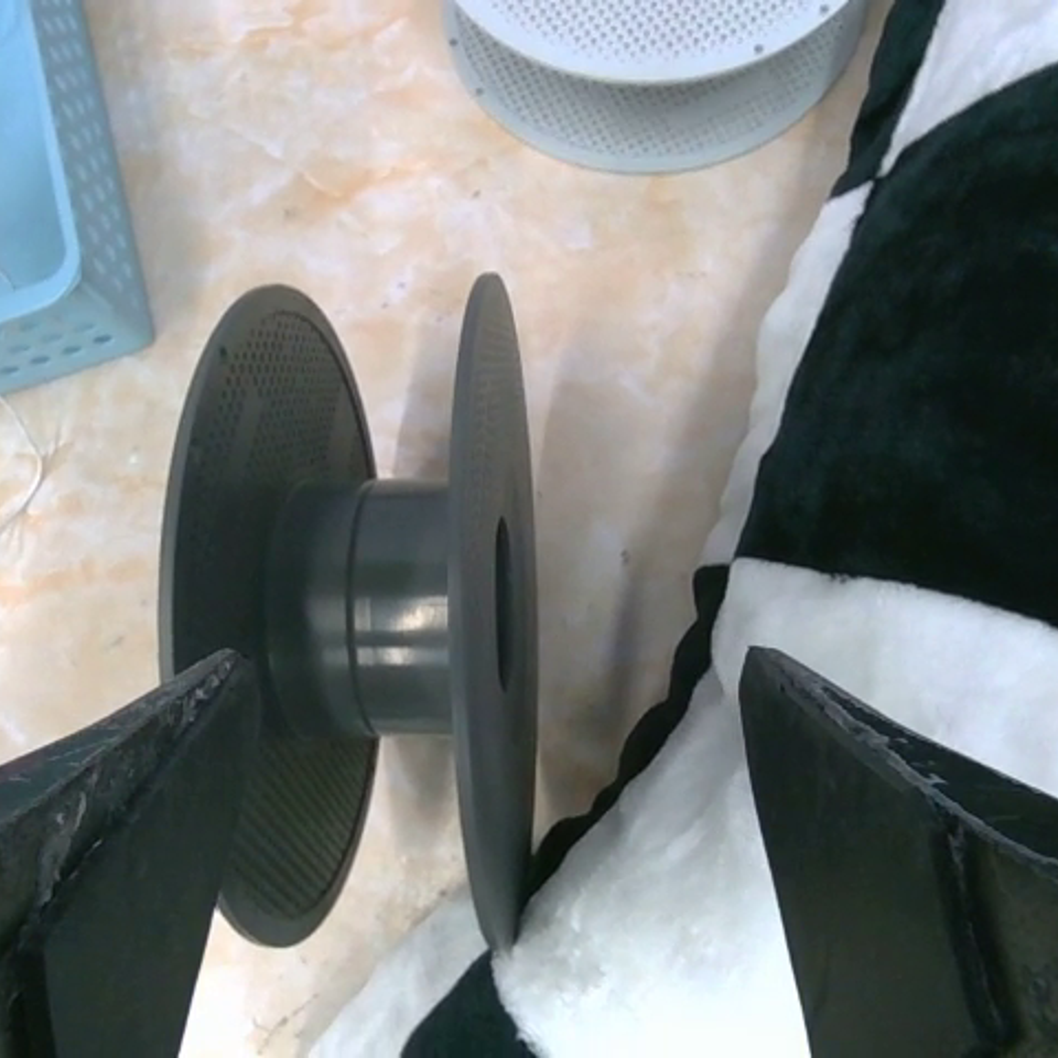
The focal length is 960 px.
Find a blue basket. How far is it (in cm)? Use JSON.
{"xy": [12, 197], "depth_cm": 45.6}
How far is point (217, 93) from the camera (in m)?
0.460
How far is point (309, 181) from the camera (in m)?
0.446
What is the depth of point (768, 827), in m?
0.135
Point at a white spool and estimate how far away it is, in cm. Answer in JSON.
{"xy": [649, 126], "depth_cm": 40.9}
